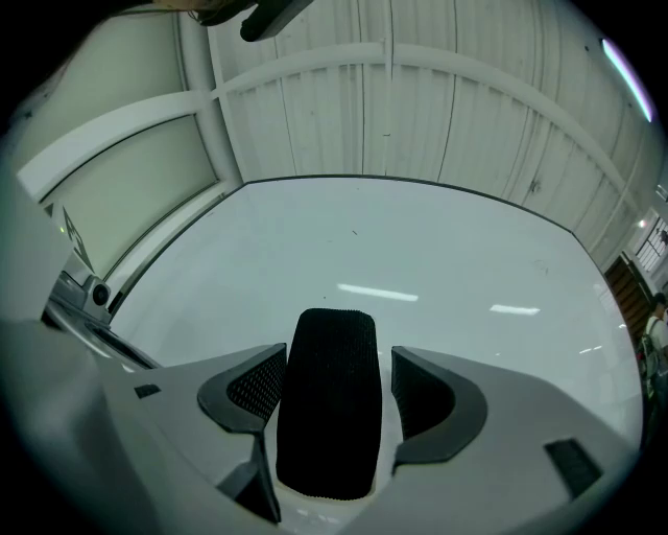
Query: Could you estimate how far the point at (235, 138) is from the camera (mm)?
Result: Maybe 1221 mm.
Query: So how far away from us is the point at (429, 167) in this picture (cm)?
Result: 109.3 cm.
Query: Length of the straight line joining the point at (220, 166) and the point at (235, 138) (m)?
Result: It comes to 0.407 m.
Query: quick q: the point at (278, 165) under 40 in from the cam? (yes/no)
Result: no
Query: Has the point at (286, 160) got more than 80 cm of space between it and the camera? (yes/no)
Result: yes
